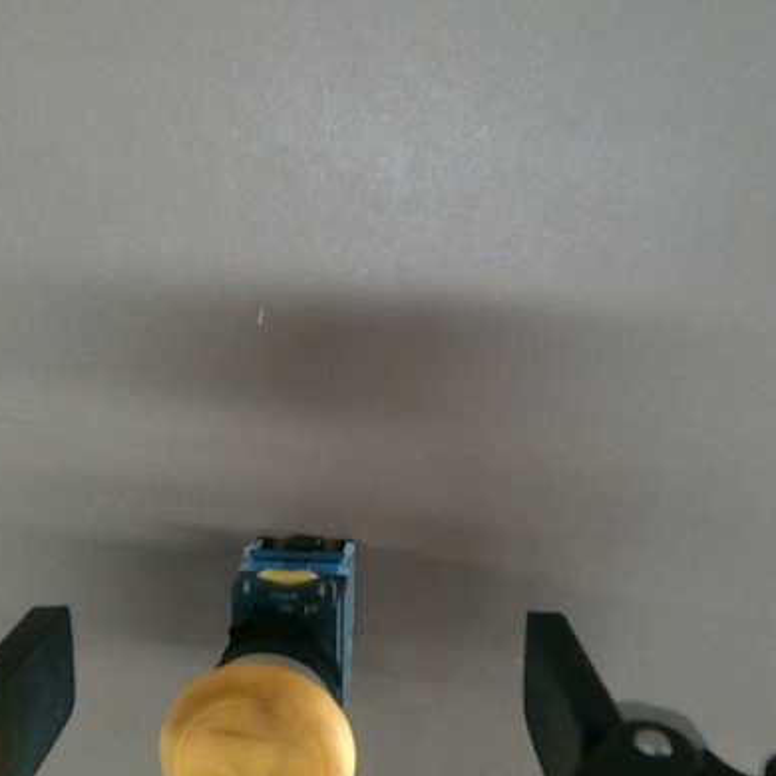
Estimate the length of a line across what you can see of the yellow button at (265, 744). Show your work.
Physical size ≈ 3.7 cm
Endpoints: (162, 744), (353, 744)
Size in the image = 353 − 162 = 191 px
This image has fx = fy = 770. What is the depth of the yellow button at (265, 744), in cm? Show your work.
Depth = focal length × physical size ÷ size in the image = 770 × 3.7 ÷ 191 = 14.9 cm
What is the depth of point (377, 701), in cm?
22.9
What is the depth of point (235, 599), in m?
0.184
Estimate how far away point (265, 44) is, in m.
0.206
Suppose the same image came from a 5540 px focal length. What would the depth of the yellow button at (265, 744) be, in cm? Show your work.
Depth = focal length × physical size ÷ size in the image = 5540 × 3.7 ÷ 191 = 107.3 cm
